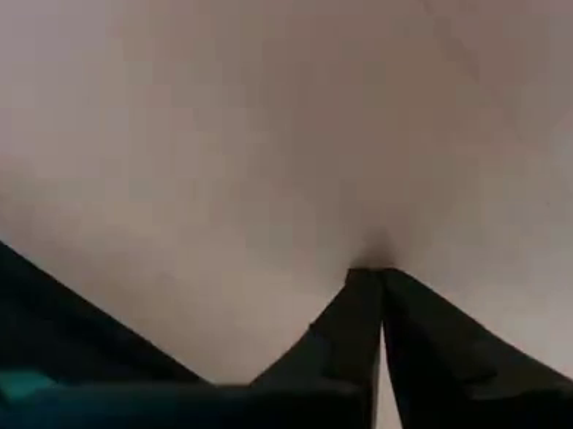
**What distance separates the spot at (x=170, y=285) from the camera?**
0.114 m

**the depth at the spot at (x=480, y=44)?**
0.069 m

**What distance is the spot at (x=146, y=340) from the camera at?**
0.129 m

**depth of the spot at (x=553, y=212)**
0.084 m

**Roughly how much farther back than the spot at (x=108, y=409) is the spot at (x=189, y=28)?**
0.043 m

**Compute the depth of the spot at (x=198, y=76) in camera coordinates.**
0.083 m

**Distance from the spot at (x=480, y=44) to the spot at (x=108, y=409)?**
0.068 m

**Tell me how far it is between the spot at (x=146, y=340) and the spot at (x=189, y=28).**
0.084 m

